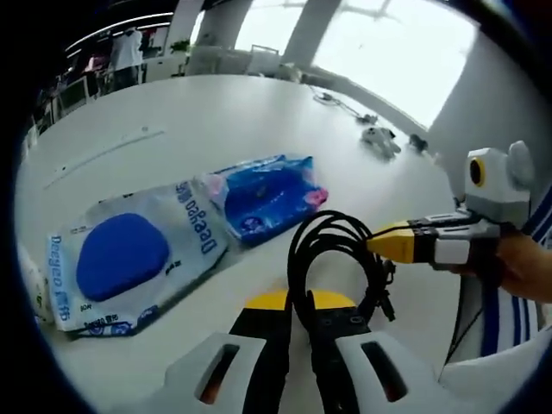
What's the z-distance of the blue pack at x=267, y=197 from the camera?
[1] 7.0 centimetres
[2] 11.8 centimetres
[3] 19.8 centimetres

3

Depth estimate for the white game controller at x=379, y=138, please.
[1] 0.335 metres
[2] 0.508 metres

2

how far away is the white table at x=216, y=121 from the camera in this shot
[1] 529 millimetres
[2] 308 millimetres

2

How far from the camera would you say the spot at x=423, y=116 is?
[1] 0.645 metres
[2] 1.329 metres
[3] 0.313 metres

2

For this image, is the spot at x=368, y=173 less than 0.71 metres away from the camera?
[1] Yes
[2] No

1

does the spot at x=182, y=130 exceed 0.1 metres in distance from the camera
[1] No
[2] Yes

2

